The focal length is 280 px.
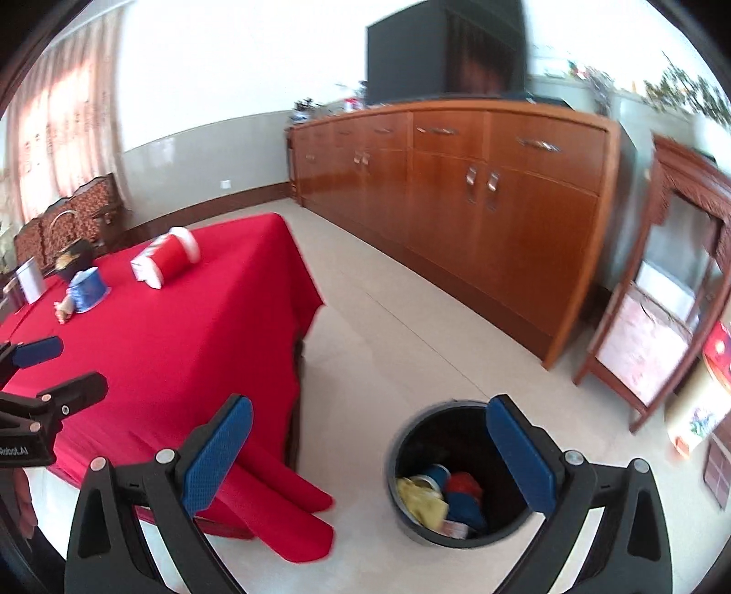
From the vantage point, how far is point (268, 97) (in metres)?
2.010

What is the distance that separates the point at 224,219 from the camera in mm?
2295

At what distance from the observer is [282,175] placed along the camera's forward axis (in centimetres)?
256.7

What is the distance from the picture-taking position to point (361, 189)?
141.9 cm

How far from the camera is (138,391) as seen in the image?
0.598 ft

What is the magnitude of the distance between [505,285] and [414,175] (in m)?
0.577

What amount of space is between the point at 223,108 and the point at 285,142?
77.5 cm

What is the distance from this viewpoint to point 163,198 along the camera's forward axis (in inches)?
79.79

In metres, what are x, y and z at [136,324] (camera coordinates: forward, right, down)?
(0.263, -0.291, 0.011)

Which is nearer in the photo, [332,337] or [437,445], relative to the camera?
[437,445]

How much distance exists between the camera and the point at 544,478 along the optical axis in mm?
58

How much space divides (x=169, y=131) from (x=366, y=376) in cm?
281.2

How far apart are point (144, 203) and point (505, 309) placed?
10.042 ft

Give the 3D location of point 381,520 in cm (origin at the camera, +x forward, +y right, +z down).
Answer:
(46.8, 2.8, 42.3)

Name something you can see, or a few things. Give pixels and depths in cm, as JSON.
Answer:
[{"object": "black bin", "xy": [411, 526], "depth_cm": 27.2}, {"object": "yellow wrapper", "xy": [422, 500], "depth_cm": 41.2}]

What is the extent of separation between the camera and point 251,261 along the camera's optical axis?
0.387 metres

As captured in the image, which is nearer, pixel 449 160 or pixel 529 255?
pixel 529 255

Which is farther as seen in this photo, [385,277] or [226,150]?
[226,150]
